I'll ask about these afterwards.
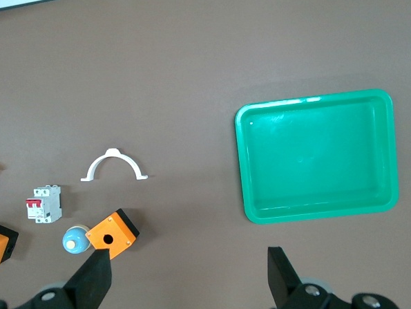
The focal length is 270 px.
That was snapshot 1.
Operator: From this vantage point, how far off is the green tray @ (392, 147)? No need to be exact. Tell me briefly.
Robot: Around 22 in.
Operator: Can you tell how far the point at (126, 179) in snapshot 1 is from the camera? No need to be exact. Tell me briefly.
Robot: The camera is 24 in from the point at (126, 179) in snapshot 1.
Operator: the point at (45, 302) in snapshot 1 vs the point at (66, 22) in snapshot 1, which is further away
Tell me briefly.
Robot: The point at (66, 22) in snapshot 1 lies farther out.
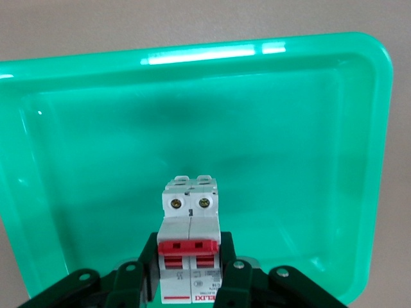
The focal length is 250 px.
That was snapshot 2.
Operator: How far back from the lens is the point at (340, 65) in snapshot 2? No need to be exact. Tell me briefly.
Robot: 8 in from the camera.
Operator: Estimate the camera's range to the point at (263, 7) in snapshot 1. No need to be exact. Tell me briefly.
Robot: It's about 23 in away.
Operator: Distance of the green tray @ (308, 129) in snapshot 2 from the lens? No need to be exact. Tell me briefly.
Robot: The camera is 9 in from the green tray @ (308, 129) in snapshot 2.
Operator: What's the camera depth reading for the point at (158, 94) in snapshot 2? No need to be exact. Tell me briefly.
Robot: The point at (158, 94) in snapshot 2 sits about 9 in away.
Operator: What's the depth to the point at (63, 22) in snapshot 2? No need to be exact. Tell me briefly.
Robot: Its depth is about 8 in.
